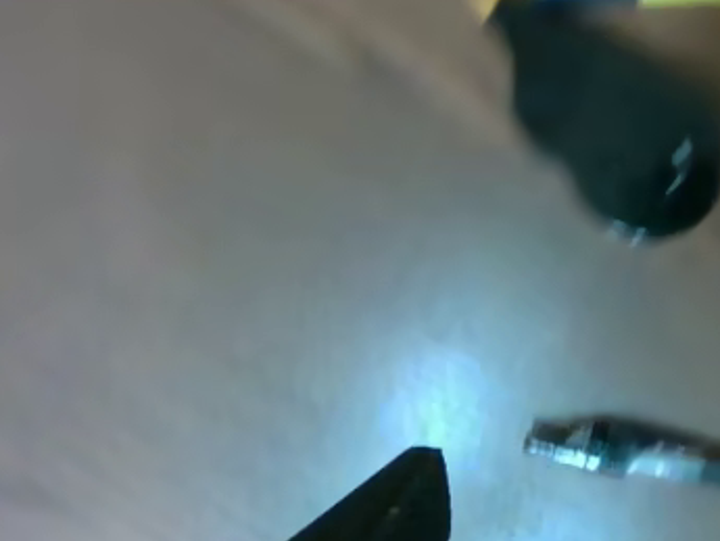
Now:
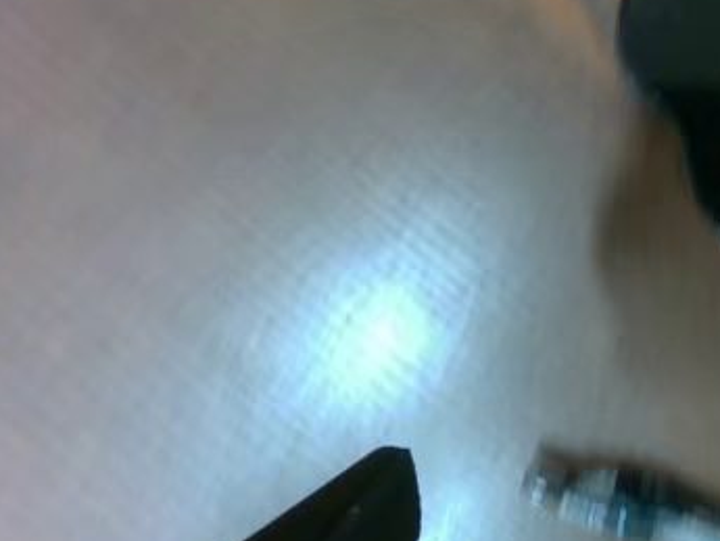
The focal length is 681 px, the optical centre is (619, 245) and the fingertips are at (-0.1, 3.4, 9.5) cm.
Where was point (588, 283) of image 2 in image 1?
[544, 293]
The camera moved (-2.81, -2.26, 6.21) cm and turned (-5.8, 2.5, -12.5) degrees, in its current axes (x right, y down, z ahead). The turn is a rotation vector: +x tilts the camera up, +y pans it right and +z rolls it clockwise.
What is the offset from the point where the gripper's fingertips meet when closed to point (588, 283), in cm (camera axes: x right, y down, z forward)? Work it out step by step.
Match in image 1: (544, 293)
Lens distortion: small
Without the rotation = (544, 293) rotated by (5.8, -2.5, 12.5) degrees = (513, 204)
Parallax in y = 204 − 283 = -79 px
Pixels from centre = 204 − 245 = -41 px
Depth = (focal length × move down − pixels from centre × move ahead) ÷ parallax = (681 × (-2.26) − (-41) × 6.21) ÷ (-79) = (-1539.06 − (-254.61)) ÷ (-79) = -1284.45 ÷ (-79) = 16.3 cm
Right of the camera = (x − centre x) × depth ÷ focal length = (588 − 619) × 16.3 ÷ 681 = -0.7 cm
Down from the camera = (y − centre y) × depth ÷ focal length = (283 − 245) × 16.3 ÷ 681 = 0.9 cm
Offset = (right, down, depth) − fingertips = (-0.7, 0.9, 16.3) − (-0.1, 3.4, 9.5) = (-0.6, -2.5, 6.8) cm
Is that point where the fingertips would close? no
